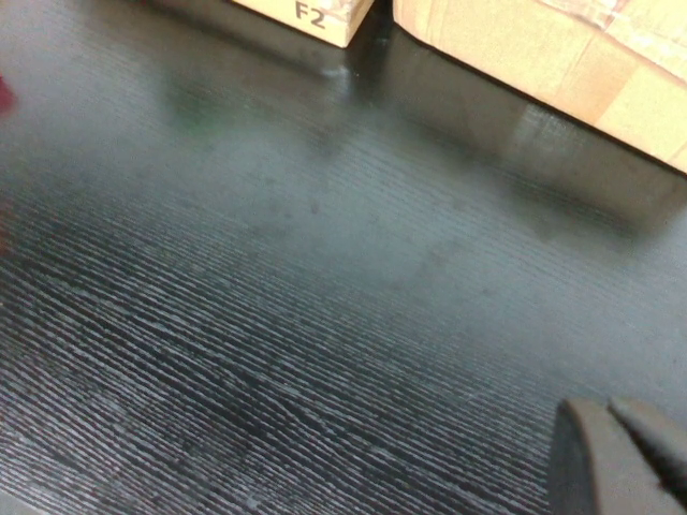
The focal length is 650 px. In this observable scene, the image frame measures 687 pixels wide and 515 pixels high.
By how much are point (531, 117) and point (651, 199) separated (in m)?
0.107

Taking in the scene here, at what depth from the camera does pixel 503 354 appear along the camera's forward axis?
447 millimetres

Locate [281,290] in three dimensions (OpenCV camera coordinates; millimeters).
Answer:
(-42, 13, 458)

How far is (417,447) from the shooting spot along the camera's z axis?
42.6 cm

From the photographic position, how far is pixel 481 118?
503 mm

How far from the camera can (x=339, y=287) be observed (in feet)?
1.507

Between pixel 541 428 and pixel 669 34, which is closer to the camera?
pixel 669 34

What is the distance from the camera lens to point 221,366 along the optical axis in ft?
1.443

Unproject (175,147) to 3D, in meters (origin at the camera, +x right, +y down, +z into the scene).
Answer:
(-0.124, -0.093, 0.488)

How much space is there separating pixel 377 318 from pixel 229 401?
0.377 feet

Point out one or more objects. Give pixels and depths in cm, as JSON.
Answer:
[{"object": "black table", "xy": [267, 302], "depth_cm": 45.5}]

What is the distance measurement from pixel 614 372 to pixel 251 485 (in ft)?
0.829

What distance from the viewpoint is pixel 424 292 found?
18.10 inches

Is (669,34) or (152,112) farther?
(152,112)

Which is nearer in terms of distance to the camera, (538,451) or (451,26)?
(538,451)

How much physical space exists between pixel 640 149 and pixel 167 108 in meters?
0.356

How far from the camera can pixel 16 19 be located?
20.35 inches

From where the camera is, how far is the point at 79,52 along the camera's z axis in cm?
51.0
